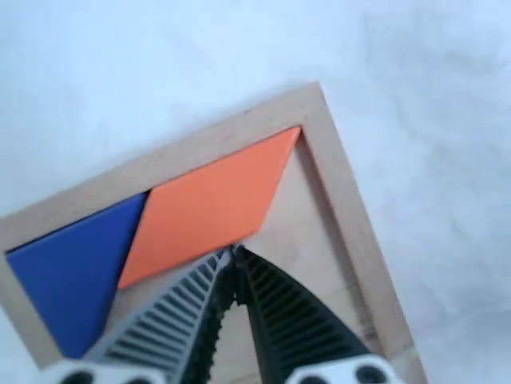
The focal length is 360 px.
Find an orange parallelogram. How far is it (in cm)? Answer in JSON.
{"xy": [212, 205], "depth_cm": 12.5}
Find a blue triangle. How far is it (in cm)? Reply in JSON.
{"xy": [76, 267], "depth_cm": 12.8}
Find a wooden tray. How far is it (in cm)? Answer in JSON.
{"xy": [338, 188], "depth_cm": 12.6}
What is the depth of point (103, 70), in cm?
11.7
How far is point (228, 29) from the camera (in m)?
0.12
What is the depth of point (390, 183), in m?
0.13
